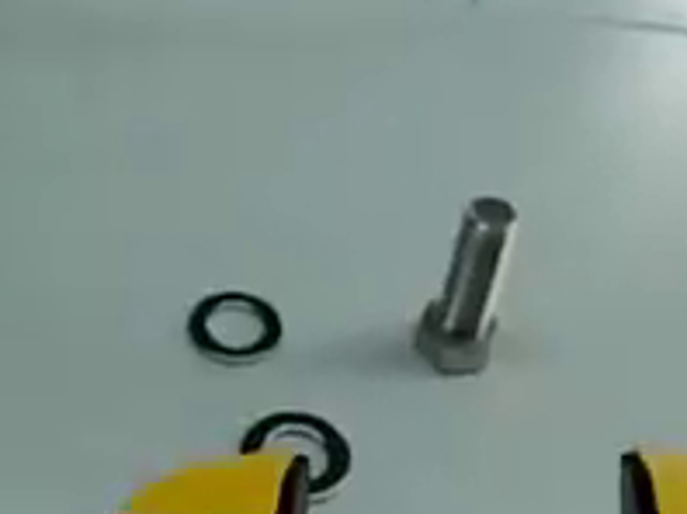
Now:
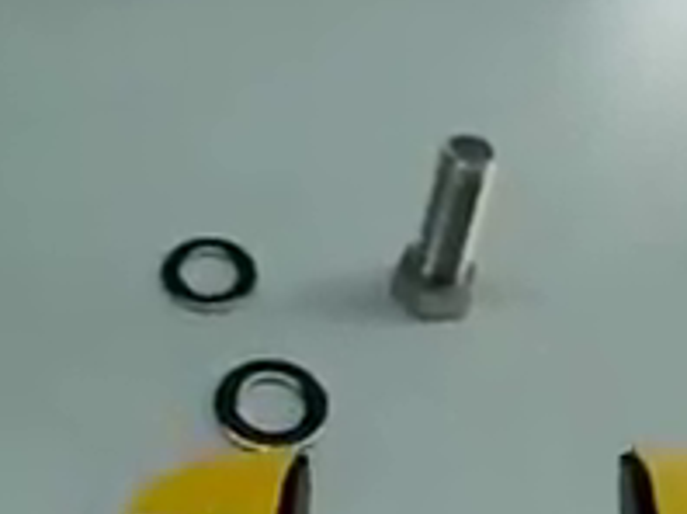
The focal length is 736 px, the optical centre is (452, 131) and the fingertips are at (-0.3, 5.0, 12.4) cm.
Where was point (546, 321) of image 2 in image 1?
[563, 373]
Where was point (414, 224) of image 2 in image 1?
[437, 281]
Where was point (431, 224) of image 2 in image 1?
[454, 280]
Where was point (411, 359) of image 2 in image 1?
[433, 413]
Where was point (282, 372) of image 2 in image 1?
[306, 424]
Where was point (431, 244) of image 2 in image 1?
[453, 300]
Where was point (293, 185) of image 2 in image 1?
[315, 235]
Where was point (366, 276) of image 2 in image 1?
[389, 331]
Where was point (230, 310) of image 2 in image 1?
[257, 363]
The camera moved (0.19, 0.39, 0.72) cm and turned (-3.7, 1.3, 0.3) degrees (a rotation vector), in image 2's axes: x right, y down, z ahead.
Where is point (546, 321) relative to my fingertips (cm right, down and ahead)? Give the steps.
Match in image 1: (563, 373)
Lens distortion: small
Corrected for the turn = (563, 373) rotated by (3.7, -1.3, -0.3) degrees = (545, 320)
Parallax in x = 545 - 546 = -1 px, too small to triangulate
Estimated depth: about 27.7 cm
Right of the camera: about 3.6 cm
Down from the camera: about 7.3 cm
Offset = (right, down, depth) - fingertips = (3.6, 7.3, 27.7) - (-0.3, 5.0, 12.4) = (3.9, 2.3, 15.3) cm
Between the fingers? no
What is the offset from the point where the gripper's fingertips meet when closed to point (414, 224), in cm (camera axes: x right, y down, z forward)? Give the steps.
Match in image 1: (437, 281)
Lens distortion: small
Corrected for the turn = (437, 281) rotated by (3.7, -1.3, -0.3) degrees = (421, 232)
Parallax in y = 232 - 224 = 8 px, too small to triangulate
Estimated depth: about 31.0 cm
Right of the camera = (x - centre x) * depth / focal length = (414 - 452) * 31.0 / 736 = -1.6 cm
Down from the camera = (y - centre y) * depth / focal length = (224 - 131) * 31.0 / 736 = 3.9 cm
Offset = (right, down, depth) - fingertips = (-1.6, 3.9, 31.0) - (-0.3, 5.0, 12.4) = (-1.3, -1.1, 18.6) cm
Between the fingers? no
